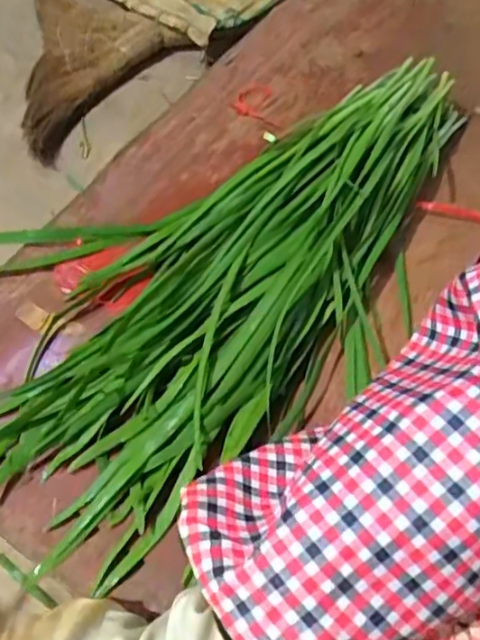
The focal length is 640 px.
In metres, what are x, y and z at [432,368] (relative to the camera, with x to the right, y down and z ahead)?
(0.087, 0.022, 0.296)

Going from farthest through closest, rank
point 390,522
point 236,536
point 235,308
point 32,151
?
1. point 32,151
2. point 235,308
3. point 236,536
4. point 390,522

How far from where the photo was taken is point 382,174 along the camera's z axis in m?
0.445

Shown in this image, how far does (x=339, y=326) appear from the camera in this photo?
0.424 meters

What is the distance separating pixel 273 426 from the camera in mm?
384

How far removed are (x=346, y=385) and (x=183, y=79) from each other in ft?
3.074

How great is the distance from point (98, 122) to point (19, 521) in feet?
2.787

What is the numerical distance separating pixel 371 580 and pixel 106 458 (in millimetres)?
179

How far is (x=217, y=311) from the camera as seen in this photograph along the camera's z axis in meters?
0.406

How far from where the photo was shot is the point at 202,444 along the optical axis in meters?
0.370

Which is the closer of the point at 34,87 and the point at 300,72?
the point at 300,72

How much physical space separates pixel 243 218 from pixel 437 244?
15.3 centimetres

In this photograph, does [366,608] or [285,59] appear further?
[285,59]

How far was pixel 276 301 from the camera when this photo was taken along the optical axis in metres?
0.413

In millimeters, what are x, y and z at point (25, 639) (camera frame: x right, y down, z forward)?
(-102, 151, 302)

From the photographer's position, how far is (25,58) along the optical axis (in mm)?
1147

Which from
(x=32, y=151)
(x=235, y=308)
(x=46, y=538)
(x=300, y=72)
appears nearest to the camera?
(x=46, y=538)

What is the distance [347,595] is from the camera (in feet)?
0.812

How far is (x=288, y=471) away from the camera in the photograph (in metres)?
0.324

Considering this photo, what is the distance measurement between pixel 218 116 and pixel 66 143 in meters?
0.583

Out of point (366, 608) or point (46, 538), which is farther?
point (46, 538)

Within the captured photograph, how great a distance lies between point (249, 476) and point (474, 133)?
0.379 meters

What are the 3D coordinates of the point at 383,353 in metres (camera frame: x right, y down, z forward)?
(0.093, 0.022, 0.422)
